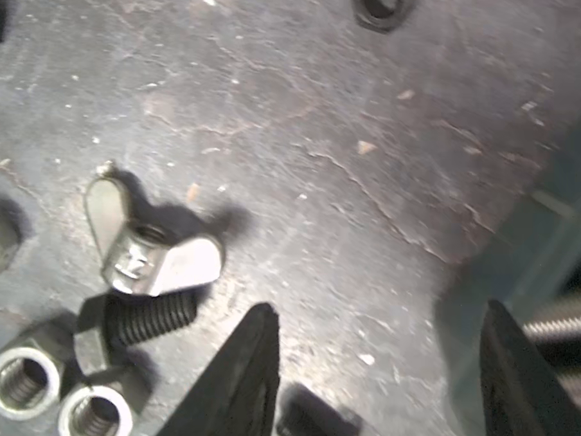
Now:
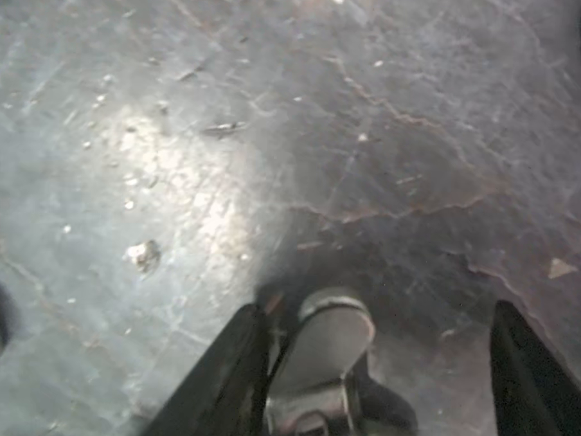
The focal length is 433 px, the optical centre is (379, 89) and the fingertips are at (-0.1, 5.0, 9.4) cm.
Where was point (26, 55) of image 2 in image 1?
[29, 57]
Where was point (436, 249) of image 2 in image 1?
[288, 144]
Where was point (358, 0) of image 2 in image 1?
[223, 3]
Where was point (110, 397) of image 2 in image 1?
[90, 270]
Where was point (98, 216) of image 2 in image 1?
[76, 150]
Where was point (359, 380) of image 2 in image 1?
[249, 235]
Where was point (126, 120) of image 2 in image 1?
[91, 88]
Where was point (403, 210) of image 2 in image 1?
[265, 122]
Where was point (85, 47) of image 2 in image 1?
[64, 48]
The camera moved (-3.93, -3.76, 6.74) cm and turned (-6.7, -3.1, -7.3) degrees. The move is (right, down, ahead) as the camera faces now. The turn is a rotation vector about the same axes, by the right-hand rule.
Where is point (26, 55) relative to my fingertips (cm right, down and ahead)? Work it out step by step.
Match in image 1: (29, 57)
Lens distortion: small
Corrected for the turn = (29, 57) rotated by (6.7, 3.1, 7.3) degrees = (69, -34)
Disparity in y = -34 - 55 = -89 px
Pixels from centre = -34 - 89 = -123 px
Depth = (focal length · move down - pixels from centre · move ahead) / disparity = (433 · (-3.76) - (-123) · 6.74) / (-89) = (-1628.08 - (-829.02)) / (-89) = -799.06 / (-89) = 9.0 cm
Right of the camera = (x - centre x) · depth / focal length = (26 - 379) · 9.0 / 433 = -7.3 cm
Down from the camera = (y - centre y) · depth / focal length = (55 - 89) · 9.0 / 433 = -0.7 cm
Offset = (right, down, depth) - fingertips = (-7.3, -0.7, 9.0) - (-0.1, 5.0, 9.4) = (-7.2, -5.7, -0.4) cm
Between the fingers? no
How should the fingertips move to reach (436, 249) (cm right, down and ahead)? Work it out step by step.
Match in image 1: (288, 144)
Lens distortion: small
Corrected for the turn = (288, 144) rotated by (6.7, 3.1, 7.3) degrees = (310, 83)
Disparity in y = 83 - 249 = -166 px
Pixels from centre = 83 - 89 = -6 px
Depth = (focal length · move down - pixels from centre · move ahead) / disparity = (433 · (-3.76) - (-6) · 6.74) / (-166) = (-1628.08 - (-40.44)) / (-166) = -1587.64 / (-166) = 9.6 cm
Right of the camera ≈ 1.2 cm
Down from the camera ≈ 3.3 cm
Offset = (right, down, depth) - fingertips = (1.2, 3.3, 9.6) - (-0.1, 5.0, 9.4) = (1.3, -1.7, 0.2) cm
Between the fingers? maybe
